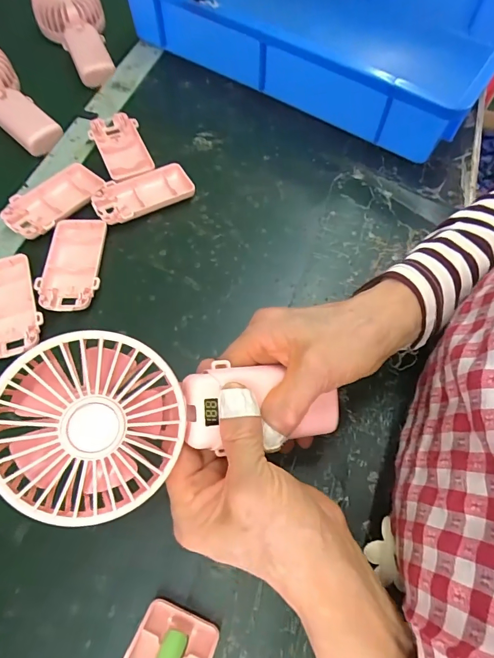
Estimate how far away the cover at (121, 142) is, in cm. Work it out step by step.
Edge pixels: (97, 118), (122, 180)
True span ≈ 7.1 cm
Span in pixels = √((122 − 97)² + (180 − 118)²) = 67 px
Focal length ≈ 410 px
Distance from the camera = focal length × true span ÷ span in pixels = 410 × 7.1 ÷ 67 = 43.4 cm
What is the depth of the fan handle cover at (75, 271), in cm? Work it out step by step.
Edge pixels: (70, 219), (70, 311)
True span ≈ 8.2 cm
Span in pixels = 311 − 219 = 92 px
Distance from the camera = focal length × true span ÷ span in pixels = 410 × 8.2 ÷ 92 = 36.5 cm
